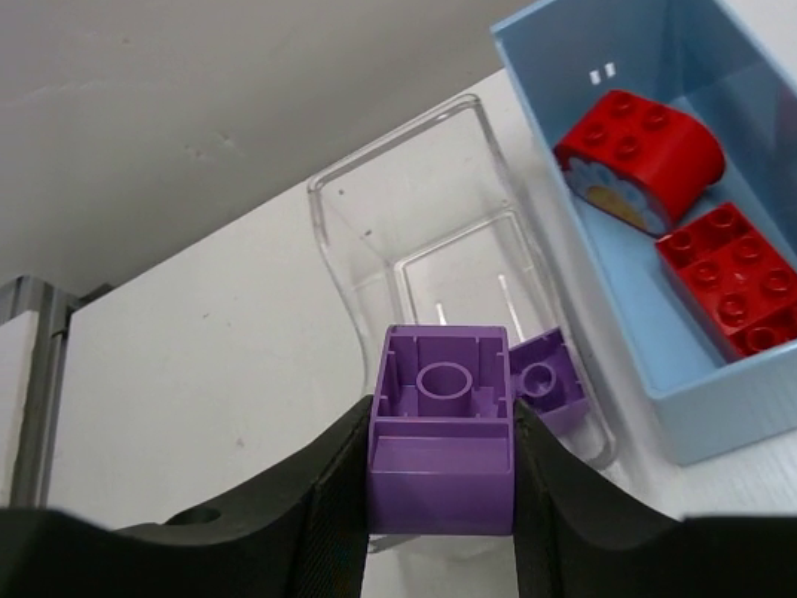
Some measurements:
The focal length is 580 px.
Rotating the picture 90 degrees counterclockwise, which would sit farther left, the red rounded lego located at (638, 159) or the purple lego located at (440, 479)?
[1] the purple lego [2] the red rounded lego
[2]
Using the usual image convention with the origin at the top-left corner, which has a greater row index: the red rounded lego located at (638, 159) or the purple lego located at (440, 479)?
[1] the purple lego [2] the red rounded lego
[1]
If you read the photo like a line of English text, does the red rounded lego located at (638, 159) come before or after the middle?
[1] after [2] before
[1]
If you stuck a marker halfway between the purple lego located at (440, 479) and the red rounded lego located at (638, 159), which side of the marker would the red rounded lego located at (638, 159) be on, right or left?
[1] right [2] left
[1]
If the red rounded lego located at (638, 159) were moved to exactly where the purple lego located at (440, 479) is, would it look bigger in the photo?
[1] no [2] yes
[2]
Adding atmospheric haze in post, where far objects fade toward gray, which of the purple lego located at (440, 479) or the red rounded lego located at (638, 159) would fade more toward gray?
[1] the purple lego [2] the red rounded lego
[2]
